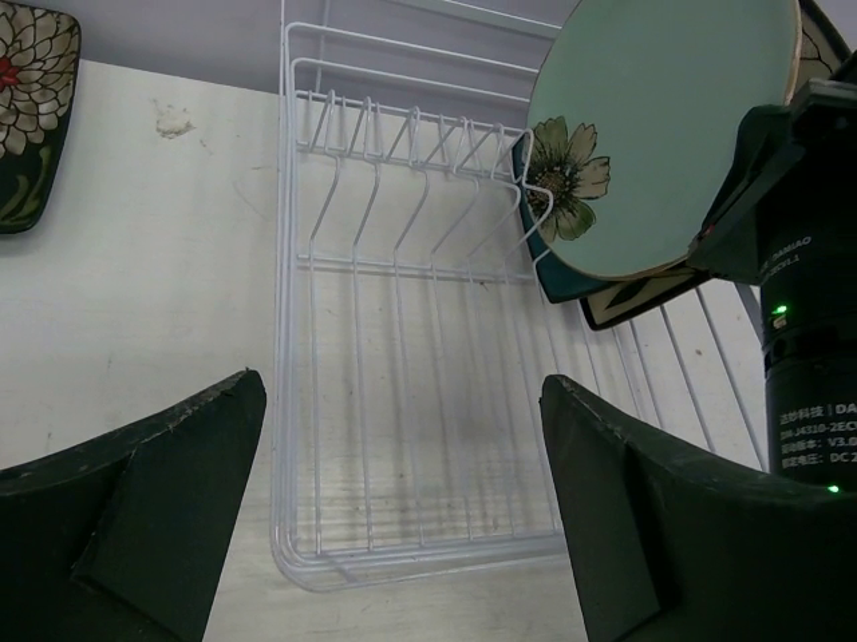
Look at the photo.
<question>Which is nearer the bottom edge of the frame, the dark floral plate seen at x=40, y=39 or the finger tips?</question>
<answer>the finger tips</answer>
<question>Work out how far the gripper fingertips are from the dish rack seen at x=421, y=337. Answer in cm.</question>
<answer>23.1 cm</answer>
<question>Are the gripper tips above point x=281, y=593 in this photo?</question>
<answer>yes</answer>
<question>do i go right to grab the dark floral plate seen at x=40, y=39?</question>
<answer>no</answer>
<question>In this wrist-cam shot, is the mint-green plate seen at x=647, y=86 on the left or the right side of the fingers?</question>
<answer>right</answer>
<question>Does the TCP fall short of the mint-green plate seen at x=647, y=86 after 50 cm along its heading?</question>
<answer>no</answer>
